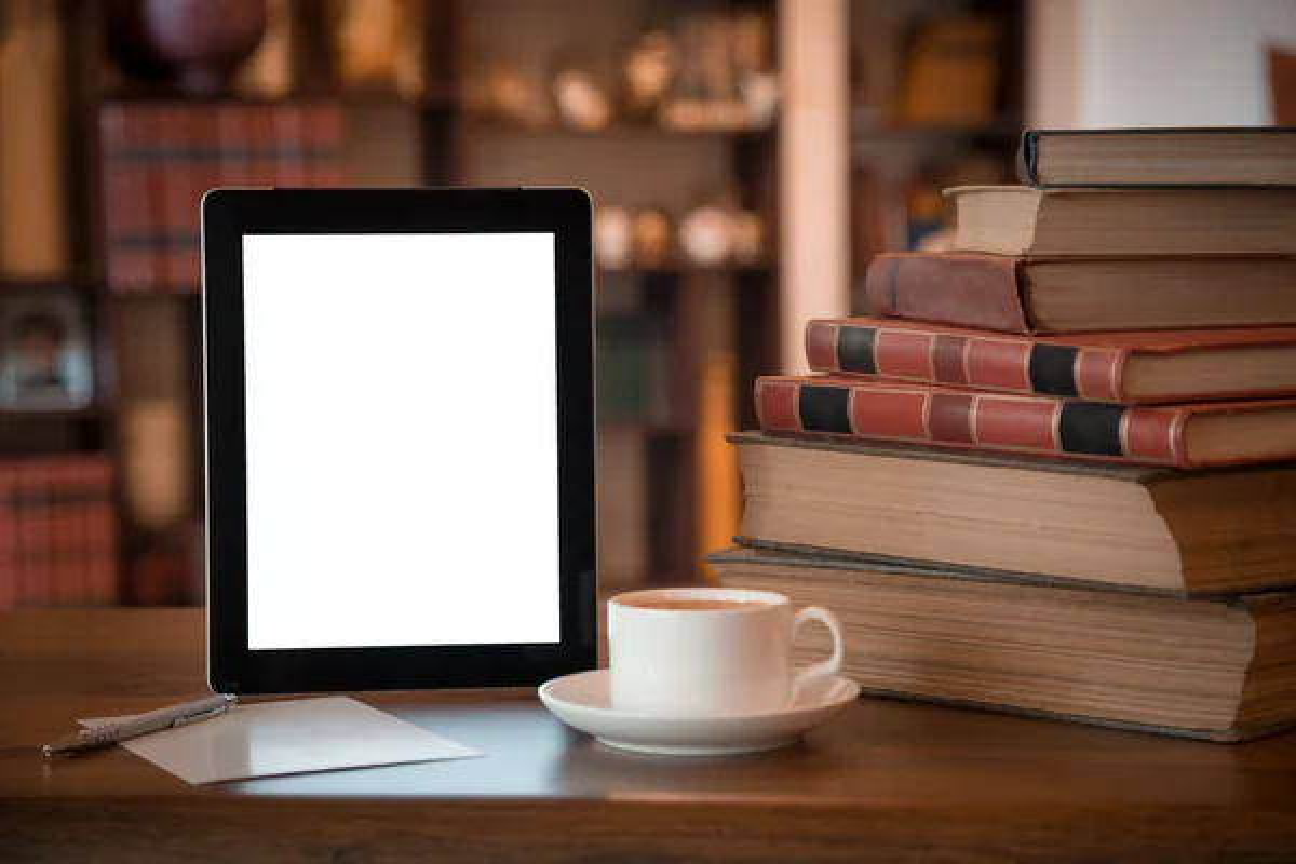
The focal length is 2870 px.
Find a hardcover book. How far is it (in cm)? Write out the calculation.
Pixel: (1029, 424)
Edges: (757, 402), (1292, 441)
Size in pixels = √((1292 − 757)² + (441 − 402)²) = 536 px
Actual size ≈ 25.1 cm
Depth = focal length × actual size ÷ size in pixels = 2870 × 25.1 ÷ 536 = 134.4 cm
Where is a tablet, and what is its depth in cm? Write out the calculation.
Pixel: (398, 437)
Edges: (394, 687), (402, 191)
Size in pixels = √((402 − 394)² + (687 − 191)²) = 496 px
Actual size ≈ 24.6 cm
Depth = focal length × actual size ÷ size in pixels = 2870 × 24.6 ÷ 496 = 142.3 cm
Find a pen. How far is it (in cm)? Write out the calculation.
Pixel: (141, 724)
Edges: (44, 750), (236, 698)
Size in pixels = √((236 − 44)² + (750 − 698)²) = 199 px
Actual size ≈ 9.3 cm
Depth = focal length × actual size ÷ size in pixels = 2870 × 9.3 ÷ 199 = 134.1 cm
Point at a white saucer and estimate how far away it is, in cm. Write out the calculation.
Pixel: (683, 731)
Edges: (541, 700), (847, 705)
Size in pixels = √((847 − 541)² + (705 − 700)²) = 306 px
Actual size ≈ 13.7 cm
Depth = focal length × actual size ÷ size in pixels = 2870 × 13.7 ÷ 306 = 128.5 cm
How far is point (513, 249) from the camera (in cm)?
143.1
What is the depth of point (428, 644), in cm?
141.4
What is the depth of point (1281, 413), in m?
1.35
